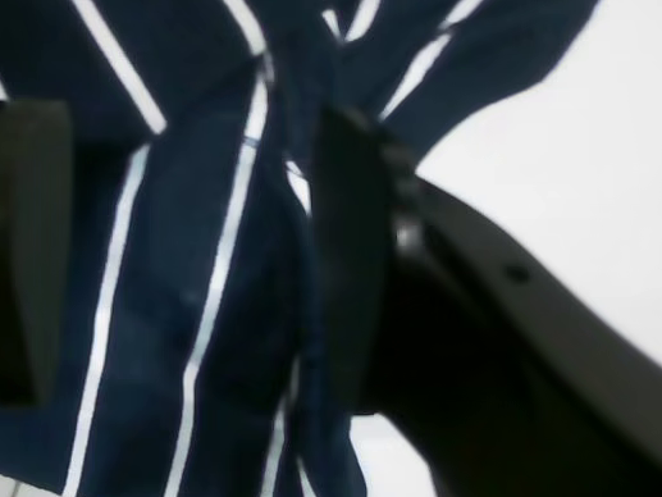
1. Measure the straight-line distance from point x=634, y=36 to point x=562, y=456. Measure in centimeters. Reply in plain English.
My estimate is 14.5cm.
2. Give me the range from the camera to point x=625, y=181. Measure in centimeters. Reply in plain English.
Roughly 19.9cm.
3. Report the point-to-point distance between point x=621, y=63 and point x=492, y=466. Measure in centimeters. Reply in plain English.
13.7cm
